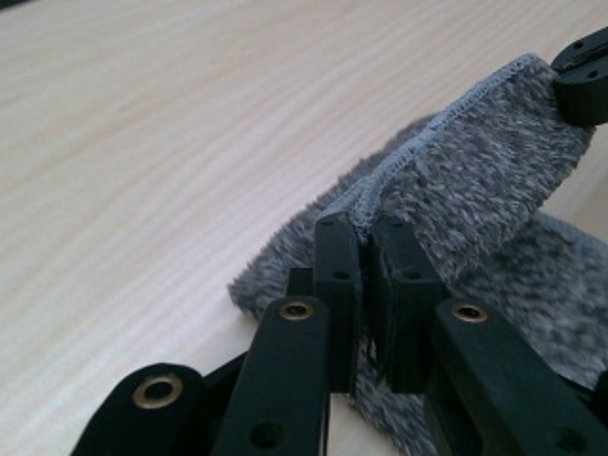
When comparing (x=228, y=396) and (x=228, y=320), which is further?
(x=228, y=320)

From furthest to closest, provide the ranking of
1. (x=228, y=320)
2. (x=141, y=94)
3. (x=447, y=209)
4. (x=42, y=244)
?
(x=141, y=94)
(x=42, y=244)
(x=228, y=320)
(x=447, y=209)

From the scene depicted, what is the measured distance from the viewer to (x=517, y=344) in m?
0.062

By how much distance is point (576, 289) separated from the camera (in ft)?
0.607

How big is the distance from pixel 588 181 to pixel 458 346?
0.219 meters

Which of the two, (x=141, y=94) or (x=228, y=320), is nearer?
(x=228, y=320)

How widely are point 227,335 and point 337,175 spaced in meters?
0.105

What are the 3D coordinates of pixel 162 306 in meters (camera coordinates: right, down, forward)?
(-0.063, 0.035, 0.186)

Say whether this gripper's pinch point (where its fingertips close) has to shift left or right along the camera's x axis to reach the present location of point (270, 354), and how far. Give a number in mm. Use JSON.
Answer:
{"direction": "left", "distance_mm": 20}

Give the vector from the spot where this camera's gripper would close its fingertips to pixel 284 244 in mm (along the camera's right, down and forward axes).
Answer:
(-23, 0, 69)

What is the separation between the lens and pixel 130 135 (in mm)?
251

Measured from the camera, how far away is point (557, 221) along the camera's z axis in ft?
0.685

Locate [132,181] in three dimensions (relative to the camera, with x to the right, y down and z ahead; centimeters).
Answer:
(-9.4, -2.5, 22.9)

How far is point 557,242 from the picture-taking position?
0.654ft

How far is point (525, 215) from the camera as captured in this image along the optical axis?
0.127 metres

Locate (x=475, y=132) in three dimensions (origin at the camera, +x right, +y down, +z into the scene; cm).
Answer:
(5.5, -3.1, 12.9)

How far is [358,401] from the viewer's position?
156mm

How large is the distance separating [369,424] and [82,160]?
0.676 ft

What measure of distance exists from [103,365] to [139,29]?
258 millimetres

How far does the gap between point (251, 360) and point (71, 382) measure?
0.143 meters

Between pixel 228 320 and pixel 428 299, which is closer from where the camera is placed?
pixel 428 299

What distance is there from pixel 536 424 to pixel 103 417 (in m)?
0.055

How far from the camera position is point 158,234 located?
0.209 metres

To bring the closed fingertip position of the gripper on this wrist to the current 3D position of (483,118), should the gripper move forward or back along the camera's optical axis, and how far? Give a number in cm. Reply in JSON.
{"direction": "forward", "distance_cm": 1.9}

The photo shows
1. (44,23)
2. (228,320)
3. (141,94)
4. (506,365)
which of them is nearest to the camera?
(506,365)

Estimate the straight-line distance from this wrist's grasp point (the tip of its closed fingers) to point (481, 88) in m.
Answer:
0.076

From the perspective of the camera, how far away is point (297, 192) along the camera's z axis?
0.224 m
